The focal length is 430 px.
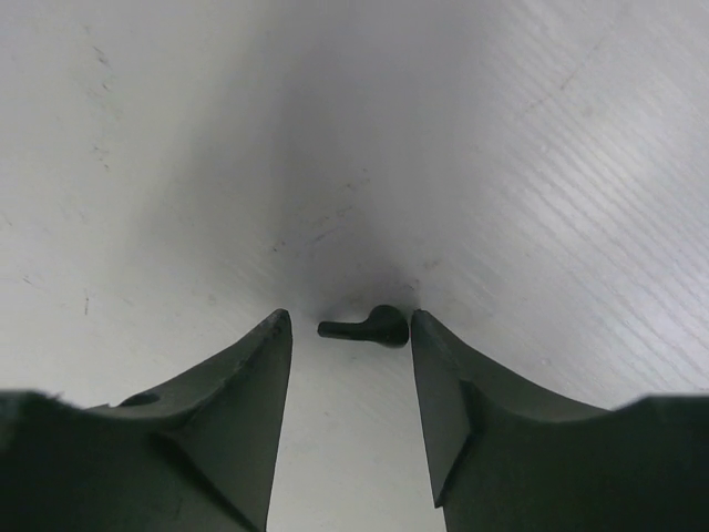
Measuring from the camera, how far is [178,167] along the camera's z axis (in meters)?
0.140

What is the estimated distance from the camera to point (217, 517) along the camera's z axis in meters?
0.074

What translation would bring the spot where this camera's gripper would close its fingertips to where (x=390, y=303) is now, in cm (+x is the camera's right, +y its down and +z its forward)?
(1.3, -0.6, 0.1)

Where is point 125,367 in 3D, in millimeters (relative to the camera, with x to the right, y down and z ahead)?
(-102, 43, 189)

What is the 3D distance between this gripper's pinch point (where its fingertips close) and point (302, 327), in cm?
2.3

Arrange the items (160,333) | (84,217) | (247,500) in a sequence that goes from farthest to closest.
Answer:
(160,333) > (84,217) > (247,500)

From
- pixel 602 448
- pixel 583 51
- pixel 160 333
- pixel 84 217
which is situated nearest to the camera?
pixel 602 448

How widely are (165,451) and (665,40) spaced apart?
134 mm

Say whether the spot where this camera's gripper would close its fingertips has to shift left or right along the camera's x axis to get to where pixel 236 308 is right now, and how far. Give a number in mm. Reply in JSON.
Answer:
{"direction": "left", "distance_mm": 44}

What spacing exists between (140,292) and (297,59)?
4.22 inches

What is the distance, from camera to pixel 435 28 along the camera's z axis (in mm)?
110

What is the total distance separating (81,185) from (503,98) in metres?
0.141

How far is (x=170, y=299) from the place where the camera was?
0.166 metres

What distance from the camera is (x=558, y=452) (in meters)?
0.048

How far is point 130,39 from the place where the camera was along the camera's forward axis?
0.123 metres

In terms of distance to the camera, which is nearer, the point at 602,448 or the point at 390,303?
the point at 602,448

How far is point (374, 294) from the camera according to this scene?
0.491 ft

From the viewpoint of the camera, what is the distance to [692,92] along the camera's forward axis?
10.7 cm

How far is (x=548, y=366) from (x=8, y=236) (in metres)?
0.209

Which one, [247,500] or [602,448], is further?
[247,500]

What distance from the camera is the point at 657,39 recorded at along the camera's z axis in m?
0.103

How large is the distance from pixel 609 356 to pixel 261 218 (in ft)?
0.416

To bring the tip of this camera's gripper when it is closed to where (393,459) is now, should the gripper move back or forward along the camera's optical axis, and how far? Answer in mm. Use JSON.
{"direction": "forward", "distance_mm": 39}

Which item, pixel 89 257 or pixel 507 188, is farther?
pixel 89 257

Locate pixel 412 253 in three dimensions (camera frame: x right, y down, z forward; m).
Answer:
(0.018, -0.005, 0.140)

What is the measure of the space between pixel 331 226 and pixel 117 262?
0.086 metres

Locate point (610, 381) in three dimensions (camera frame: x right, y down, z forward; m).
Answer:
(0.090, 0.040, 0.151)
